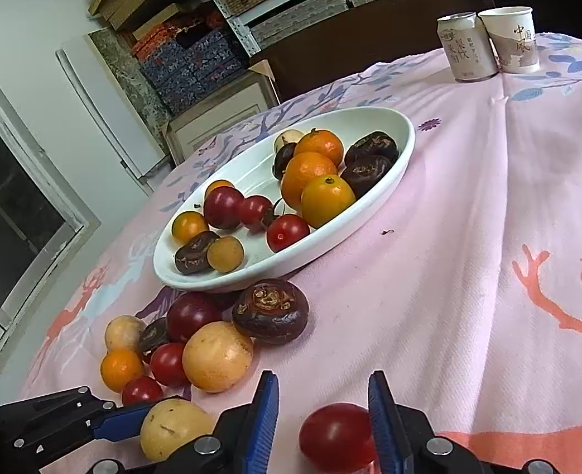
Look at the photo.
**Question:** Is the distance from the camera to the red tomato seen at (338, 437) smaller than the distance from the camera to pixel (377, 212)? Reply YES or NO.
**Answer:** YES

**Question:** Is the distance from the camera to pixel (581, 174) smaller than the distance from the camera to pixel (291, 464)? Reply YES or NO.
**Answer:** NO

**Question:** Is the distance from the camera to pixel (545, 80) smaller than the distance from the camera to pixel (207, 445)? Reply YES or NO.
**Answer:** NO

